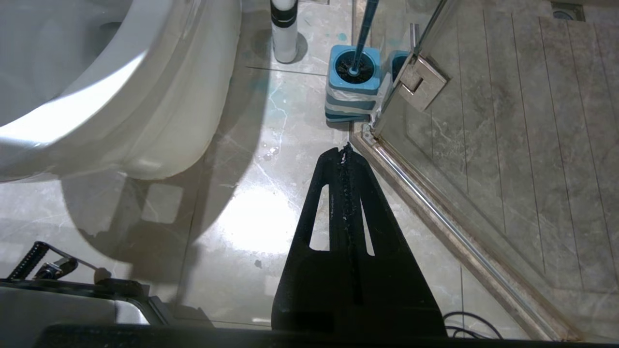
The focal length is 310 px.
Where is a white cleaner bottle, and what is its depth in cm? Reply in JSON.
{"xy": [285, 29], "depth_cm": 69.1}
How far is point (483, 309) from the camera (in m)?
0.625
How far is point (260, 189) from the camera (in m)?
0.694
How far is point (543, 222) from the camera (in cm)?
50.7
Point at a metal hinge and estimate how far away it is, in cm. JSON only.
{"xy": [420, 79], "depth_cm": 49.5}
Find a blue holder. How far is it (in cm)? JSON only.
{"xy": [353, 72], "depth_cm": 60.3}
